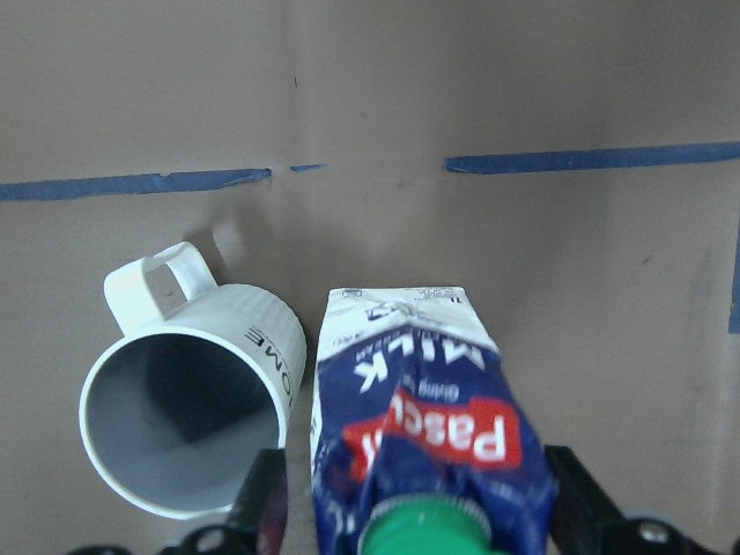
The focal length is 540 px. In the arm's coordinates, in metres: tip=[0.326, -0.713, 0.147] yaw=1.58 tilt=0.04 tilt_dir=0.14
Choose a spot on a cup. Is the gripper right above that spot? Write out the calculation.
Cup: at (189, 396)
Where the gripper would land: (392, 341)
Gap right in the image ≈ -0.110 m
Gap up in the image ≈ -0.022 m
Image right, in the arm's axes = (cos(yaw), sin(yaw)) = (cos(1.58), sin(1.58)) = (-0.009, 1.000)
Image up, in the arm's axes = (-sin(yaw), cos(yaw)) = (-1.000, -0.009)
Move = gap right × image right + gap up × image up = -0.110 × (-0.009, 1.000) + (-0.022) × (-1.000, -0.009) = (0.023, -0.110) m
New position = tip + move = (0.326, -0.713) + (0.023, -0.110) = (0.349, -0.823) m
Distance to move = √(0.023² + (-0.110)²) = 0.112 m
Lined up (within 0.02 m)? 0.112 ≥ 0.02, so no
